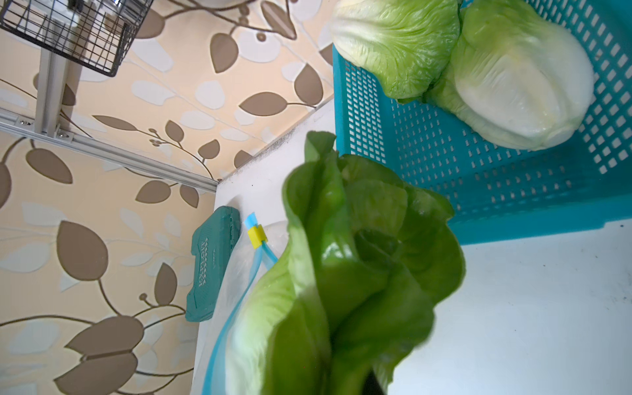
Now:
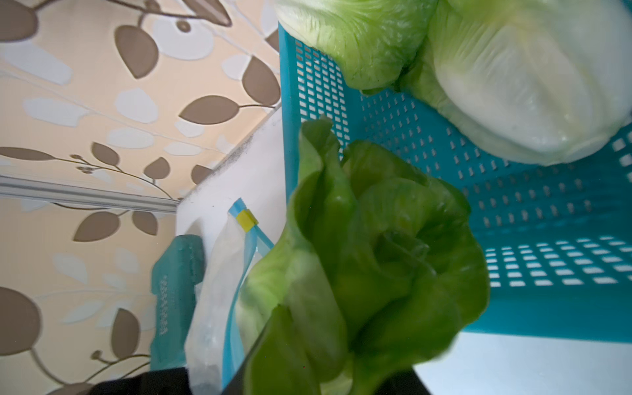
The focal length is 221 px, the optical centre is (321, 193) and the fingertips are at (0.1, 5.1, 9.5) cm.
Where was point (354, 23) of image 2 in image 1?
[395, 50]
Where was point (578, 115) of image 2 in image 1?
[551, 111]
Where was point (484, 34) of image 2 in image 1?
[490, 60]
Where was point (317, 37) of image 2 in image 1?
[366, 59]
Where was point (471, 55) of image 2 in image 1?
[481, 74]
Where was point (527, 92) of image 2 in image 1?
[518, 98]
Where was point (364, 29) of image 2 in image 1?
[402, 55]
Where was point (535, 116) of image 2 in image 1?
[524, 113]
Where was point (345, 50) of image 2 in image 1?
[387, 69]
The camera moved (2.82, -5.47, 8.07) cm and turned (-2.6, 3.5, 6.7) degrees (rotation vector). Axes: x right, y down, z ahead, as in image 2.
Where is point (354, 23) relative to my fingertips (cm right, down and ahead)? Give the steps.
Same point in image 1: (395, 50)
Lens distortion: small, but non-square pixels can throw off triangulation
Depth ≈ 19.7 cm
Right of the camera ≈ 2.9 cm
Down from the camera ≈ -14.2 cm
From the fingertips = (right, down, depth) - fingertips = (2.9, -14.2, 19.7) - (0.1, 5.1, 9.5) = (2.8, -19.3, 10.2) cm
Is that point where the fingertips would close? no
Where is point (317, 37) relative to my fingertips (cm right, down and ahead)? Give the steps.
Same point in image 1: (366, 59)
Lens distortion: small, but non-square pixels can throw off triangulation
Depth ≈ 22.7 cm
Right of the camera ≈ -0.4 cm
Down from the camera ≈ -15.0 cm
From the fingertips = (right, down, depth) - fingertips = (-0.4, -15.0, 22.7) - (0.1, 5.1, 9.5) = (-0.5, -20.1, 13.2) cm
Is that point where the fingertips would close? no
